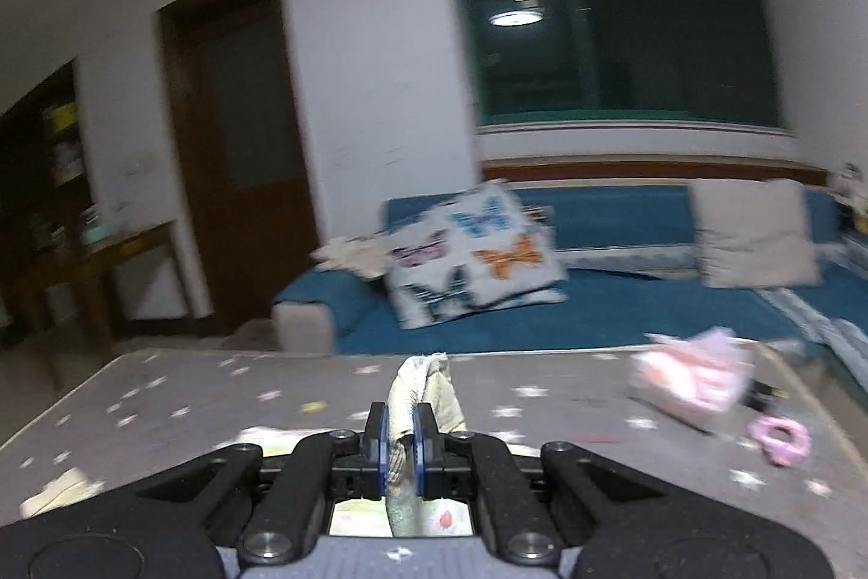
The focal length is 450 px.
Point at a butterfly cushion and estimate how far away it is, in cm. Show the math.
Position in the image: (474, 251)
Endpoints: (392, 266), (549, 237)
Size in the image = √((549 − 392)² + (266 − 237)²) = 160 px
Actual size ≈ 60.9 cm
Depth = focal length × actual size ÷ size in the image = 450 × 60.9 ÷ 160 = 171.3 cm
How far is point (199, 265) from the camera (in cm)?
245.2
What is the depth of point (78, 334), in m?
3.129
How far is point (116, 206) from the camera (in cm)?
239.8
